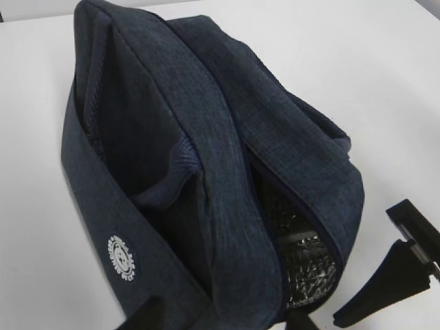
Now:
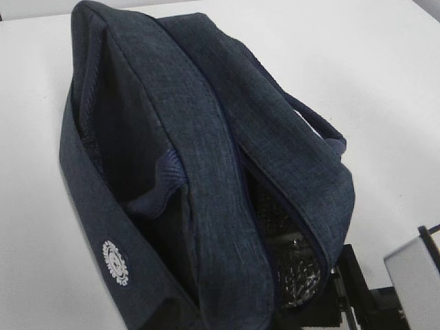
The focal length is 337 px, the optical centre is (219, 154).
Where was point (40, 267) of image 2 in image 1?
[42, 264]
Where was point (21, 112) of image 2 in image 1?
[24, 112]
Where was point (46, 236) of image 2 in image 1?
[48, 234]
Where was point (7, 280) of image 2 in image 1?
[10, 278]
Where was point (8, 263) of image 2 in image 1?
[11, 261]
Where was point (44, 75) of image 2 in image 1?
[47, 76]
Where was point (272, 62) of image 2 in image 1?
[273, 63]
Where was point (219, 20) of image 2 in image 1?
[220, 21]
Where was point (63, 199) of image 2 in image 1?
[65, 198]
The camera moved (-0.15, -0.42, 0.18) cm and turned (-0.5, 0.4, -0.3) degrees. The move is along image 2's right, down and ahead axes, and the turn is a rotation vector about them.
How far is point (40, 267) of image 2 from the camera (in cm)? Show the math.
Same point in image 1: (42, 264)
Lens distortion: small
Without the rotation = (42, 264) rotated by (0.5, -0.4, 0.3) degrees = (39, 260)
Shift in y = 260 - 267 = -7 px, too small to triangulate
Depth: about 26.6 cm
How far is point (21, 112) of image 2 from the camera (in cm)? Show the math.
Same point in image 1: (24, 112)
Lens distortion: small
Without the rotation = (24, 112) rotated by (0.5, -0.4, 0.3) degrees = (21, 108)
Shift in y = 108 - 112 = -4 px, too small to triangulate
Depth: about 35.8 cm
